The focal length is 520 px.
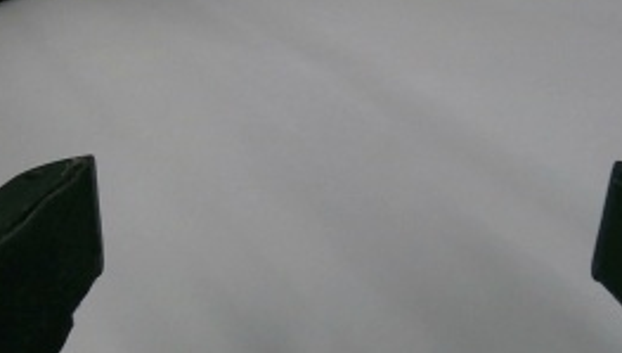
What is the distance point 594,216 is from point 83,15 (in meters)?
0.306

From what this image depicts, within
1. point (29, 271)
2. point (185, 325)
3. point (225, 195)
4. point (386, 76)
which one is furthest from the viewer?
point (386, 76)

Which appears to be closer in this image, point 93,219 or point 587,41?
point 93,219

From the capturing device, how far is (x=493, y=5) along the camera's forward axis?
0.986ft

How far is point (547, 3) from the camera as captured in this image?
30.0cm

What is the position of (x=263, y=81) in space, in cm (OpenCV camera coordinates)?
(-2.5, -5.0, 26.7)

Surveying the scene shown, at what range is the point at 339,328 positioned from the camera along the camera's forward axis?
180 millimetres

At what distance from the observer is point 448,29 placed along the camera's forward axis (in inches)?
11.34

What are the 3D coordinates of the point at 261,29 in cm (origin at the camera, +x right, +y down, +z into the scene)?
(-3.0, -8.7, 29.9)

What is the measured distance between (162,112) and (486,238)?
0.533 ft

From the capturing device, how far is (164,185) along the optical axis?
22.5cm

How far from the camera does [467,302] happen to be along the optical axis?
0.183 meters

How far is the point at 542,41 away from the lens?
0.276m

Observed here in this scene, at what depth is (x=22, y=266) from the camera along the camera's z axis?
0.217ft

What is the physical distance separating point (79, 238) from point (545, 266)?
16.5 cm

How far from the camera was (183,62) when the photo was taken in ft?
0.923

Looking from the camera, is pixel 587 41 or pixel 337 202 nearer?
pixel 337 202

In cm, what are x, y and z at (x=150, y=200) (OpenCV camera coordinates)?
(-6.9, 1.0, 22.0)

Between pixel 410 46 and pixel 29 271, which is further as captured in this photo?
pixel 410 46

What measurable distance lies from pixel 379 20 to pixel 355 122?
0.088 metres

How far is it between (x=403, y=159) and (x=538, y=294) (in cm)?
7.5

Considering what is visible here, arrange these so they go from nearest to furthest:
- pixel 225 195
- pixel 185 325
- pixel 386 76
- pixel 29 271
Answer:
pixel 29 271, pixel 185 325, pixel 225 195, pixel 386 76

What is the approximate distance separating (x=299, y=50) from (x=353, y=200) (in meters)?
0.108
